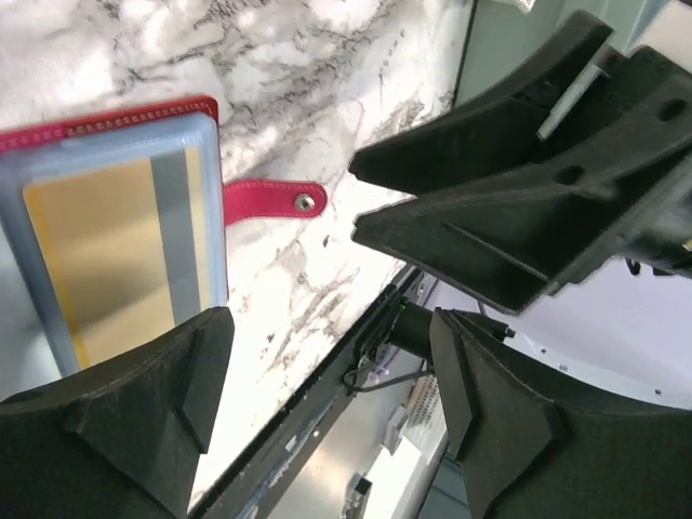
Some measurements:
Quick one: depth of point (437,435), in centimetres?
About 100.8 centimetres

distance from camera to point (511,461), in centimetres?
About 7.7 centimetres

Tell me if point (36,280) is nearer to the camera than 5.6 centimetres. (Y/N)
N

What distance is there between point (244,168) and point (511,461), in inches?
About 6.7 inches

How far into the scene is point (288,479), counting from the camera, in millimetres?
About 438 millimetres

